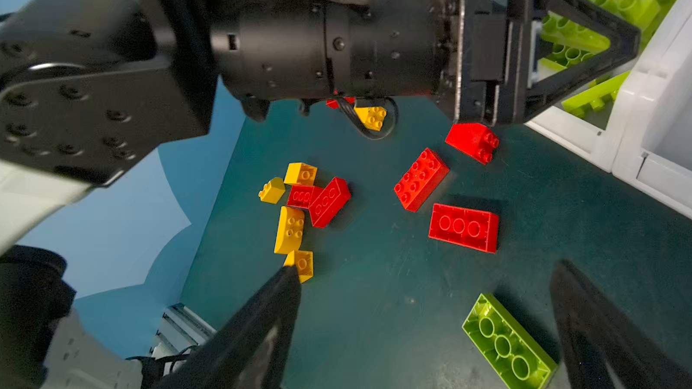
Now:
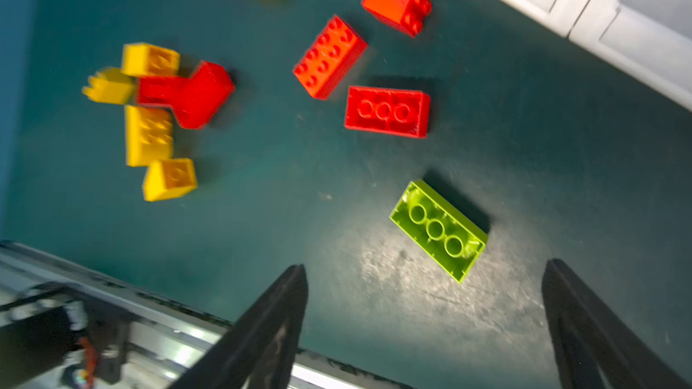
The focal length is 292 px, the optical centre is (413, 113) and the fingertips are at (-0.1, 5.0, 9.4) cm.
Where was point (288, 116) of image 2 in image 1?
[386, 223]
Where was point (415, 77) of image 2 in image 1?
[486, 198]
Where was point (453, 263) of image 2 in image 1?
[521, 388]
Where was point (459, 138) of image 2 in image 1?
[526, 257]
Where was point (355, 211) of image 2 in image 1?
[434, 318]
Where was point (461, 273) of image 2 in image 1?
out of view
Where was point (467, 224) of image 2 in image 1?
[535, 348]
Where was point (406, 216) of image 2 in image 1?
[476, 328]
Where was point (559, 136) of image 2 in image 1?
[622, 265]
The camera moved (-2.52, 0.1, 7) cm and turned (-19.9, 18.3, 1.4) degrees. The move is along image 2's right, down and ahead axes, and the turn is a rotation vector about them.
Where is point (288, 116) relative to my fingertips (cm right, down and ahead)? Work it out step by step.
Match in image 1: (386, 223)
Lens distortion: small
With the camera's turn undone = (386, 223) rotated by (19.9, -18.3, -1.4) degrees = (292, 122)
Disparity in y = 122 − 116 = 6 px, too small to triangulate
Estimated depth ≈ 28.6 cm
Right of the camera = (x − centre x) × depth / focal length = (288 − 413) × 28.6 / 292 = -12.2 cm
Down from the camera = (y − centre y) × depth / focal length = (116 − 113) × 28.6 / 292 = 0.3 cm
From the fingertips = (right, down, depth) − fingertips = (-12.2, 0.3, 28.6) − (-0.1, 5.0, 9.4) = (-12.1, -4.7, 19.2) cm
Between the fingers? no
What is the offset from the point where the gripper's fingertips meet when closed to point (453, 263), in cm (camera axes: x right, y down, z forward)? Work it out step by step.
Match in image 1: (521, 388)
Lens distortion: small
With the camera's turn undone = (521, 388) rotated by (19.9, -18.3, -1.4) degrees = (415, 229)
Disparity in x = 415 − 453 = -38 px
Pixels from centre = 415 − 413 = 2 px
Depth = (focal length × move right − pixels from centre × move ahead) / disparity = (292 × (-2.52) − 2 × 7) / (-38) = (-735.84 − 14) / (-38) = -749.84 / (-38) = 19.7 cm
Right of the camera ≈ 2.7 cm
Down from the camera ≈ 9.6 cm
From the fingertips = (right, down, depth) − fingertips = (2.7, 9.6, 19.7) − (-0.1, 5.0, 9.4) = (2.8, 4.6, 10.3) cm
Between the fingers? no
